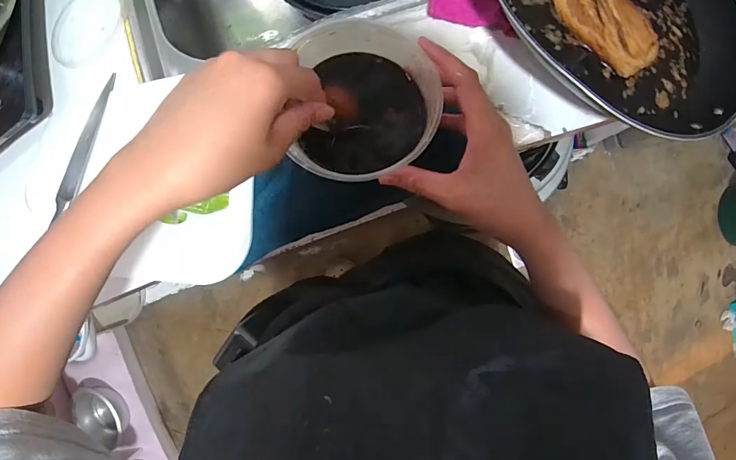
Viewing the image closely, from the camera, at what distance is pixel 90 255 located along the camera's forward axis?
0.192m

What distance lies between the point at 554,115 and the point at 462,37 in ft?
0.361

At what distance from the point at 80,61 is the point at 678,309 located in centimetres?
173.4

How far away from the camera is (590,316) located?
0.941 feet

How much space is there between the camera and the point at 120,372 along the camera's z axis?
1.269 meters

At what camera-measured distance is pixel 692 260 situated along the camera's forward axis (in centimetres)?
123.3

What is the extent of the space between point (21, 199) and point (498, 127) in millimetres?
523

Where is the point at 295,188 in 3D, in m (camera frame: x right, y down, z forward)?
(-0.064, -0.038, 0.381)

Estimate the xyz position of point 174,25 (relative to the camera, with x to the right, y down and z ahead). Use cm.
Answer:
(-25.7, -29.7, 51.5)

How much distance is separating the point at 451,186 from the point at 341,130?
3.57 inches

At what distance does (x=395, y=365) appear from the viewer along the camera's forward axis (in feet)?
0.668

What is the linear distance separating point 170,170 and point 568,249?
265 mm

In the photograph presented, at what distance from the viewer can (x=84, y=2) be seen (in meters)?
0.400

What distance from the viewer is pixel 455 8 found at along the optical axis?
36.5 cm

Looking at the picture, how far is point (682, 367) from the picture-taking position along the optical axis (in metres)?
1.171

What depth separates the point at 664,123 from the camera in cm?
33.0

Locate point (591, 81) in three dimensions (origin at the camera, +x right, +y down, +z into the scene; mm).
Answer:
(201, -136, 333)
